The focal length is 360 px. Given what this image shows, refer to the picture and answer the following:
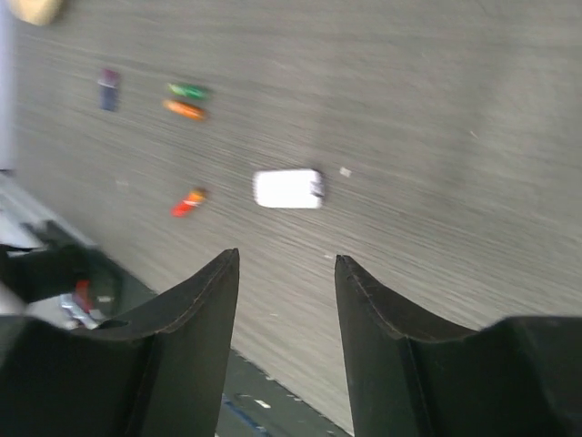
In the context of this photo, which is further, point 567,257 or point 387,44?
point 387,44

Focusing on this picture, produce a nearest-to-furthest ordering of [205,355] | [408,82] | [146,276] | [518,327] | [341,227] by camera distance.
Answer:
[518,327]
[205,355]
[408,82]
[341,227]
[146,276]

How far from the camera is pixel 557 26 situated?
6.70 inches

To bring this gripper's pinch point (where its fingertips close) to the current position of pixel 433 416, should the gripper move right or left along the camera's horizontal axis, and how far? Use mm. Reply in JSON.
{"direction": "right", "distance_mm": 25}

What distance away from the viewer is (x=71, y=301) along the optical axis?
49.9 cm

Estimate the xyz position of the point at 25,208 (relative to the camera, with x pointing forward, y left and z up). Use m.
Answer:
(0.564, 0.428, 0.016)

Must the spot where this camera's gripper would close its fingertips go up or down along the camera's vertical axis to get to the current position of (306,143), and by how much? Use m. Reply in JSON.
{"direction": "up", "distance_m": 0.072}

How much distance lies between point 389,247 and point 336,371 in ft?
0.354

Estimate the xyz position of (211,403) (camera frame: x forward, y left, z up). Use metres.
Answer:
(0.104, 0.024, -0.055)

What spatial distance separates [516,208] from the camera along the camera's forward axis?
7.45 inches

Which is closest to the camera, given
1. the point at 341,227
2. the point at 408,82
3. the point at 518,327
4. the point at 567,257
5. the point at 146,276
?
the point at 518,327

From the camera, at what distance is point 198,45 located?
30.4 cm

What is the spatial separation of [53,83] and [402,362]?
553 mm

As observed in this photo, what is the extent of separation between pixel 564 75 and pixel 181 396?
21.2 cm

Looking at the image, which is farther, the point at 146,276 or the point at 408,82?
the point at 146,276

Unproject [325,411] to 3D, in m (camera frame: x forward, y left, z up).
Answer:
(0.280, -0.026, -0.153)

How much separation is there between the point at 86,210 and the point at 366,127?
0.386m

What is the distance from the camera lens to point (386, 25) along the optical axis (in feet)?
0.704

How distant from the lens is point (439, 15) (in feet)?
0.648

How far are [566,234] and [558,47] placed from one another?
0.091 m

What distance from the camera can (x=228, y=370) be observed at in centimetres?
33.8

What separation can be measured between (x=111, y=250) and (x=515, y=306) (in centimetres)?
41.7

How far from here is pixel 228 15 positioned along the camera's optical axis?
0.282 m

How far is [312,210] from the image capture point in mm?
262

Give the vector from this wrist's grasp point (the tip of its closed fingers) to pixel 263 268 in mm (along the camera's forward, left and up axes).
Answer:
(147, 21, -23)

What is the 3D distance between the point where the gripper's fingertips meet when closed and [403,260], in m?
0.108

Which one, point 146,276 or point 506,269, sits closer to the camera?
point 506,269
